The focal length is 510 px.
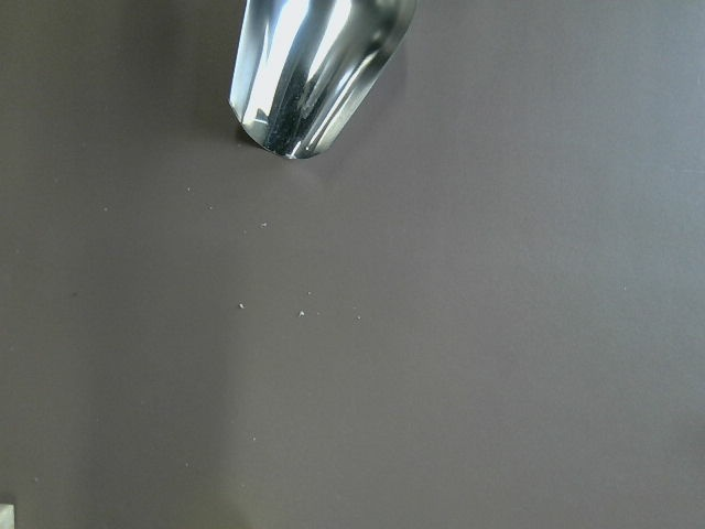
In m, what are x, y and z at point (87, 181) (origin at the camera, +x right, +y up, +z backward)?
(-0.172, 0.053, -0.328)

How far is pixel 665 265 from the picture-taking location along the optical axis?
348mm

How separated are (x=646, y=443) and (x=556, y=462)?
2.50 inches

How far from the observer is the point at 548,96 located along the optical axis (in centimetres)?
34.4

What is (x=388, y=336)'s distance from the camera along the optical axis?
33.8 cm

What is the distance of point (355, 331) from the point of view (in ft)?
1.10

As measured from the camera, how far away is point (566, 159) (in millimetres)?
345

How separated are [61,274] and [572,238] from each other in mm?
337

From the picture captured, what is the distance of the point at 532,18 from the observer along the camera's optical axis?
343 millimetres

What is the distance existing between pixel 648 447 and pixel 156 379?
1.093 ft

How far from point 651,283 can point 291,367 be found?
0.25 m

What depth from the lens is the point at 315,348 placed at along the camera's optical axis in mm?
335

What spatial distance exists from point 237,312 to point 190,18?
19.5 cm

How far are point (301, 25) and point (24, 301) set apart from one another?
24.6cm

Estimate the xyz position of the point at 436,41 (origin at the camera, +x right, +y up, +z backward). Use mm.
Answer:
(55, 147, -339)

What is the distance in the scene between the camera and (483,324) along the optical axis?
341mm

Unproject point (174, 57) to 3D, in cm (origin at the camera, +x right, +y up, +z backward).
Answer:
(-11.7, 13.4, -33.2)

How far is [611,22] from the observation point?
34.6 cm
